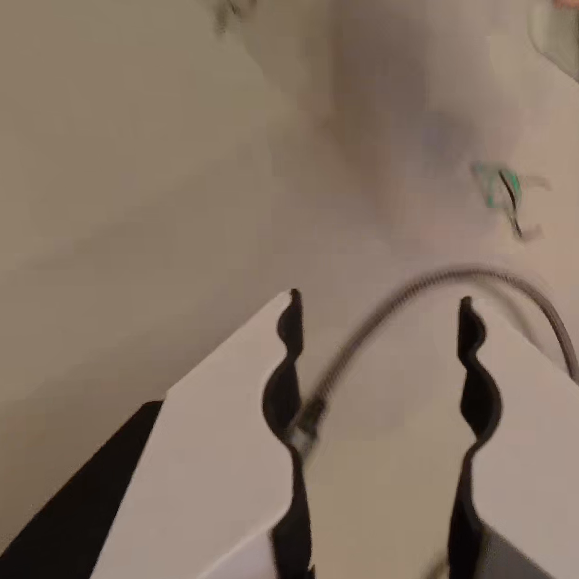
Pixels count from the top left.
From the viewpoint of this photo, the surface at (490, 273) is 10.3 inches away.
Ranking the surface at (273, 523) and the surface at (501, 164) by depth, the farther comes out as the surface at (501, 164).
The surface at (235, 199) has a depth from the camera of 10.0 inches.
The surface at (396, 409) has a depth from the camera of 9.8 inches.
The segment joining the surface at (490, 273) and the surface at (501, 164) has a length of 2.6 inches.
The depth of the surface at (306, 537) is 2.9 inches.
